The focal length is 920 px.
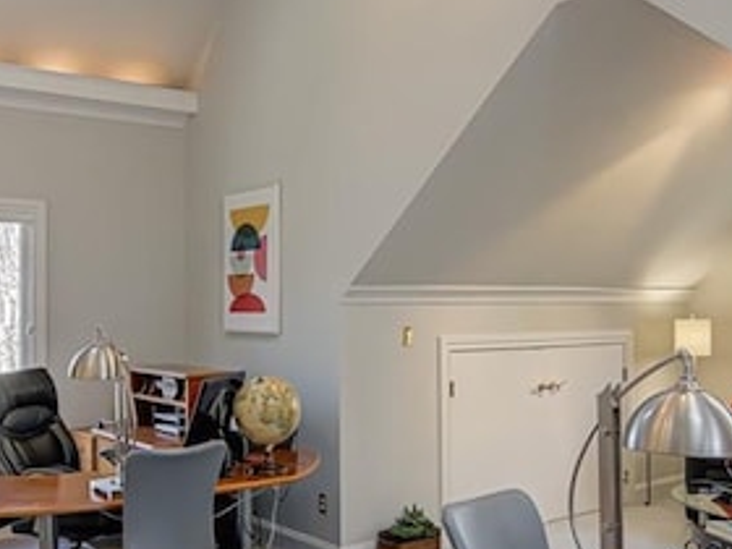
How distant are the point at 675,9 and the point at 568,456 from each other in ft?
11.8

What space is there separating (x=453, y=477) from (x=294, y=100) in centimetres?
246

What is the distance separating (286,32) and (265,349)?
6.36ft

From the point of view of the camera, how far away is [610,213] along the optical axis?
559 cm

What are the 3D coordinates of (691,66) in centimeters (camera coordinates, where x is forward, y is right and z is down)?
(448, 154, -99)

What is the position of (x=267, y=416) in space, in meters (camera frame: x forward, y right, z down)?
(4.45, -0.48, 0.69)

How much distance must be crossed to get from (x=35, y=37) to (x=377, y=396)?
10.2ft

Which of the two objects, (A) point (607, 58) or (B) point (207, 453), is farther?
(A) point (607, 58)

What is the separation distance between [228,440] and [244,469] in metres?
0.27

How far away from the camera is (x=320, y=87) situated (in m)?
5.24

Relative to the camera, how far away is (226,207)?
19.8 ft

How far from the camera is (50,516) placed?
3.59 meters

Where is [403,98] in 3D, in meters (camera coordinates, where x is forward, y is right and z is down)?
(4.66, 0.19, -0.90)

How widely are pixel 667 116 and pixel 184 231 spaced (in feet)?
10.9

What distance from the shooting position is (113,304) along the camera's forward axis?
612 cm

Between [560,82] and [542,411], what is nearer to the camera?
[560,82]

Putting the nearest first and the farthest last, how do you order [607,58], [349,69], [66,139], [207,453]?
[207,453], [607,58], [349,69], [66,139]

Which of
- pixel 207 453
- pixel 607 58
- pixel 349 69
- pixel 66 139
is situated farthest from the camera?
pixel 66 139

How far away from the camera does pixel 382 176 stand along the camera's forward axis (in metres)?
4.79

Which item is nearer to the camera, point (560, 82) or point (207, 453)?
point (207, 453)

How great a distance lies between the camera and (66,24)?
5734 millimetres

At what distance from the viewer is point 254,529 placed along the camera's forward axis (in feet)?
17.3

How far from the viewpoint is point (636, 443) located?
6.45 ft
